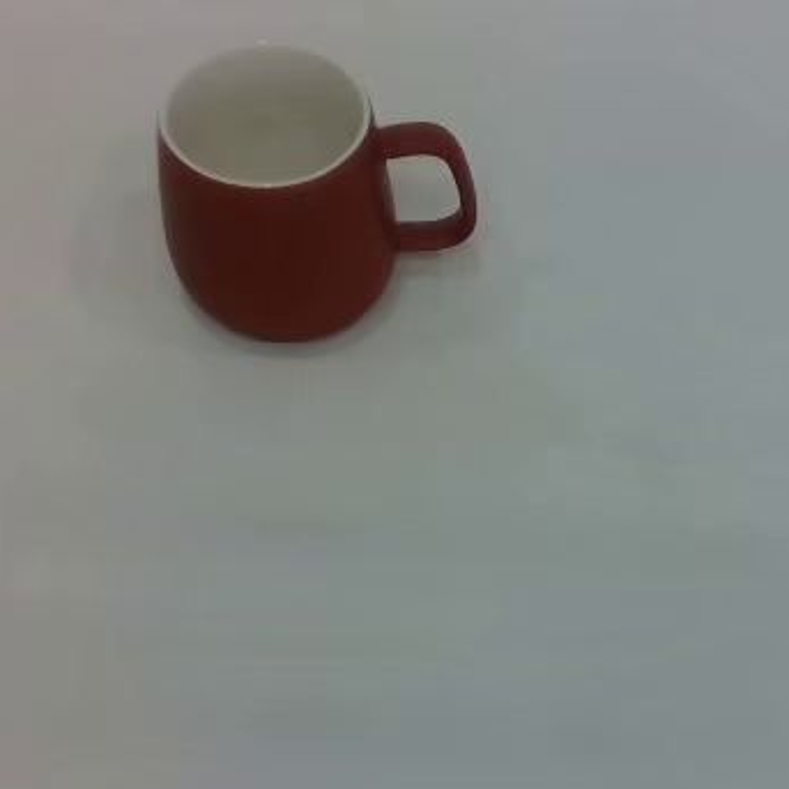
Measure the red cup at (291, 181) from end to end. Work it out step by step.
Real span ~ 10.1 cm
Edges: (176, 267), (374, 121)
Span in the image = sqrt((374 - 176)**2 + (267 - 121)**2) = 246 px
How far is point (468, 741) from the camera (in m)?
0.499
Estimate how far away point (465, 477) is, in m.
0.555
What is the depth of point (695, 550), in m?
0.543
